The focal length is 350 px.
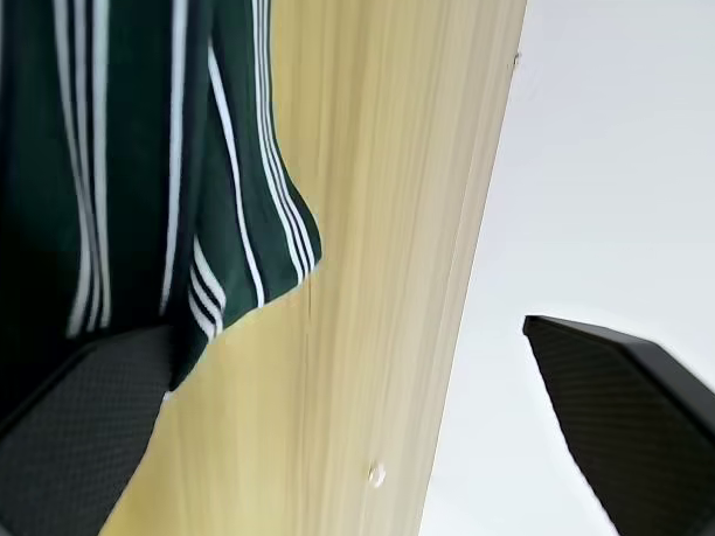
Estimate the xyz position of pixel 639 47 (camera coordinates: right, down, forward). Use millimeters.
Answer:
(343, -268, 444)

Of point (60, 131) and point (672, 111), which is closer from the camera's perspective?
point (60, 131)

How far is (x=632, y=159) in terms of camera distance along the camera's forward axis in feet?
1.550

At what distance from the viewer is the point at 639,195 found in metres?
0.476

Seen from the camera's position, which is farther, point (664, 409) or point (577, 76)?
point (577, 76)

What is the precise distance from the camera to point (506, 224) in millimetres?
553

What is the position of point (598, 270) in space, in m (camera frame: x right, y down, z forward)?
(0.346, 0.004, 0.510)

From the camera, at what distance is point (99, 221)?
0.080 meters

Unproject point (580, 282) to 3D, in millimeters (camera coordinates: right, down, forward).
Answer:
(328, 21, 524)

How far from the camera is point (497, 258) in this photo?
0.570 meters

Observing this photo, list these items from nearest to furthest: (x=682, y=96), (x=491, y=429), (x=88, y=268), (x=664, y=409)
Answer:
(x=664, y=409), (x=88, y=268), (x=682, y=96), (x=491, y=429)

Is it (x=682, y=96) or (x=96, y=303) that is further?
(x=682, y=96)

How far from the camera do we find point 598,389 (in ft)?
0.211

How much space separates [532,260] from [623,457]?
0.539m

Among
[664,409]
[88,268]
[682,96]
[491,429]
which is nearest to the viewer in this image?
[664,409]

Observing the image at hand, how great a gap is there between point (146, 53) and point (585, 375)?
0.374 feet

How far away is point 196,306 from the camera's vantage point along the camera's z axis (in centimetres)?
10.9

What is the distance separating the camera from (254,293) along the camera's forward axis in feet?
0.436

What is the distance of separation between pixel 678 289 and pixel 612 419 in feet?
1.842

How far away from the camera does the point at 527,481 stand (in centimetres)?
65.0

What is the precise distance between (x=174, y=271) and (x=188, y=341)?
2.3cm

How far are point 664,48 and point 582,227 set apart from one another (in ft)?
0.736

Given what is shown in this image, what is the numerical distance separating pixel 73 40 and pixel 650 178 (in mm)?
593
